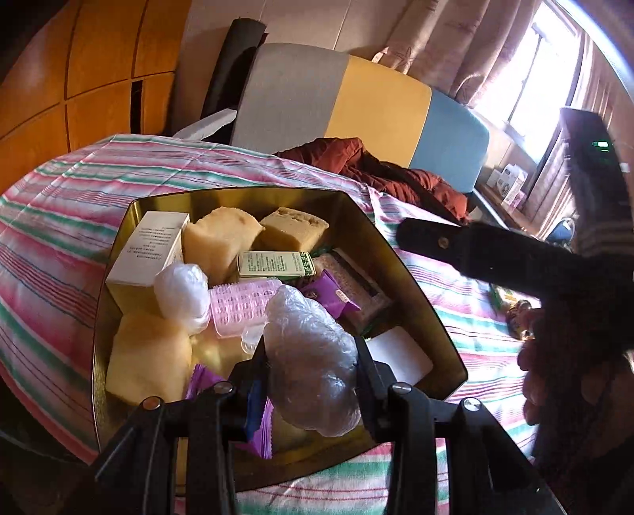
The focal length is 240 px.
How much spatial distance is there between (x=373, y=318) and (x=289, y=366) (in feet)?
0.485

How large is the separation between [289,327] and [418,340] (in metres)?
0.174

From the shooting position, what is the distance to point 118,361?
120 millimetres

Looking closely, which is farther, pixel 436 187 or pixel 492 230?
pixel 436 187

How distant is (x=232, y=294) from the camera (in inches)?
7.25

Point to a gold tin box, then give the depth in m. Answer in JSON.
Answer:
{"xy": [404, 290], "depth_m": 0.241}

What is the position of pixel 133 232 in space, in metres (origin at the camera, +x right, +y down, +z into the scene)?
(-0.164, -0.040, 0.179)

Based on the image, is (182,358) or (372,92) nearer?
(182,358)

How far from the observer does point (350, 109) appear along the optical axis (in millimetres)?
795

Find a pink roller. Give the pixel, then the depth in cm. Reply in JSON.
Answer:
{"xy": [241, 306], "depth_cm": 18.3}

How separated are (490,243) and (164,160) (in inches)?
20.52

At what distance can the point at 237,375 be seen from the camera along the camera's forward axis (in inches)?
3.33

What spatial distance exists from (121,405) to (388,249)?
283 millimetres

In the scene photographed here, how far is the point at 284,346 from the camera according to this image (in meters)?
0.101

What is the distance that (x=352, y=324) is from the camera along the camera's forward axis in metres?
0.227

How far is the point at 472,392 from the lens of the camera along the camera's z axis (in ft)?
0.693

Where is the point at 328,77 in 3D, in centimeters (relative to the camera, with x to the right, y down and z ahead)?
(6.7, -78.7, 72.3)

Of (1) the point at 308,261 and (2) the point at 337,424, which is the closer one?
(2) the point at 337,424

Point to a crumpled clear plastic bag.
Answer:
(313, 356)

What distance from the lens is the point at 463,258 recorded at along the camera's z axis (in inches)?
2.67
